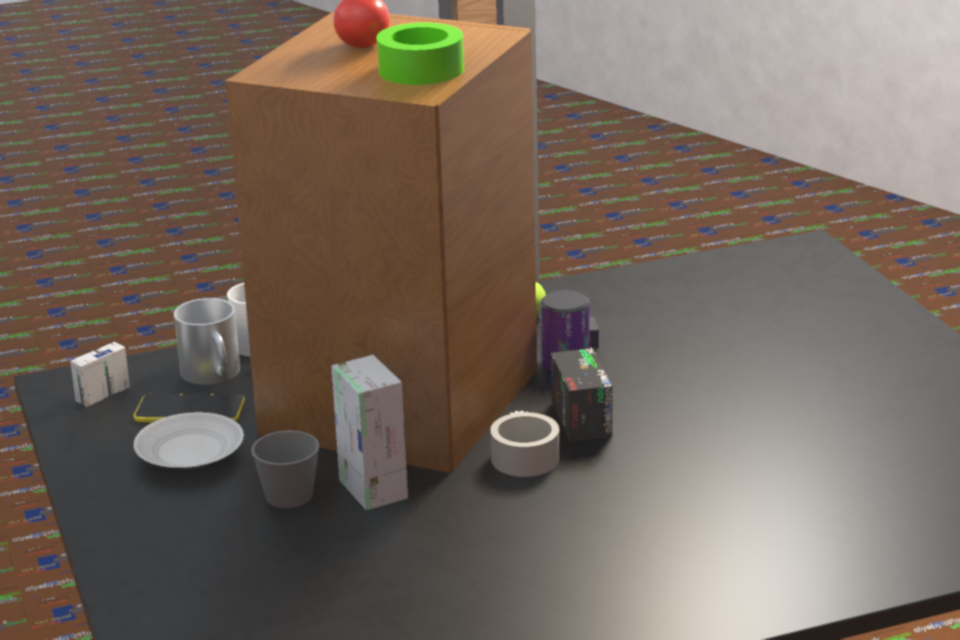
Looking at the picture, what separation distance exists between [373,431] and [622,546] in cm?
36.1

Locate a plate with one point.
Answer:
[188, 440]

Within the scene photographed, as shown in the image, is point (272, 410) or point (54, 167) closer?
point (272, 410)

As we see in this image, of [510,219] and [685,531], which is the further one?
[510,219]

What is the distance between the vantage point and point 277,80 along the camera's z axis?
8.512 feet

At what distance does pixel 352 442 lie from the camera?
2.63 m

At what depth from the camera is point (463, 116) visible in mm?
2572

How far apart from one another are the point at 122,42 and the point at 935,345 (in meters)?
4.25

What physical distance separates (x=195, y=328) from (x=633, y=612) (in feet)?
2.88

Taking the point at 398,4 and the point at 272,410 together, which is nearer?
the point at 272,410

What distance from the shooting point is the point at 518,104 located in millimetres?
2749

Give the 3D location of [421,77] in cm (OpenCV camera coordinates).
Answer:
(-7.6, -31.6, 255.8)

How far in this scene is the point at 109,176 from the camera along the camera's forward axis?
5600 mm

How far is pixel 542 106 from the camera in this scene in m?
6.01

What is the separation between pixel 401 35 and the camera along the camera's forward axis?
2621 mm

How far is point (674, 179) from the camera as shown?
17.918ft

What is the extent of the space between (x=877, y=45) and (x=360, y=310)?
2.90 meters

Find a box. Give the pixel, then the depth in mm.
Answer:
[582,395], 2766 mm

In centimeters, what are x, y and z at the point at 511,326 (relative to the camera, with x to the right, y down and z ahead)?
(4.6, 0.9, 285.9)
